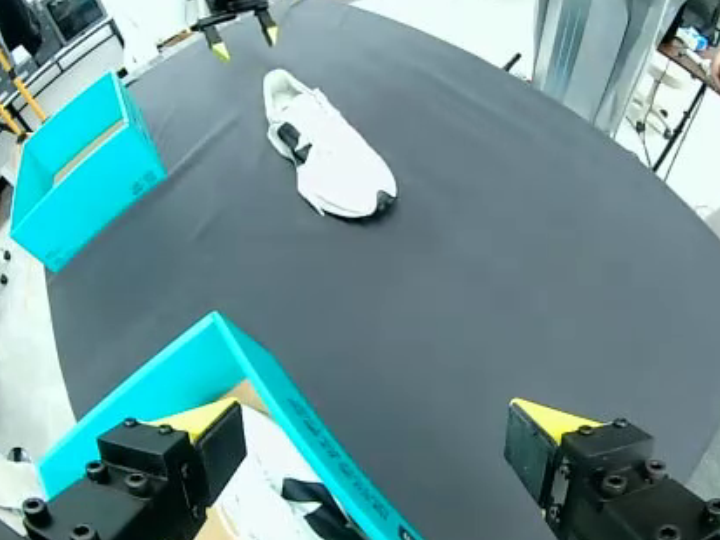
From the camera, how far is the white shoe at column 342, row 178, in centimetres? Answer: 45.5 cm
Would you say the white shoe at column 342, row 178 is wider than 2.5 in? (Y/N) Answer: Y
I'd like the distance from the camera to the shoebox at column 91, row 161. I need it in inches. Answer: 17.3 in
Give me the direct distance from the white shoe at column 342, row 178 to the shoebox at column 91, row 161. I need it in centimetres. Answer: 41.7 cm
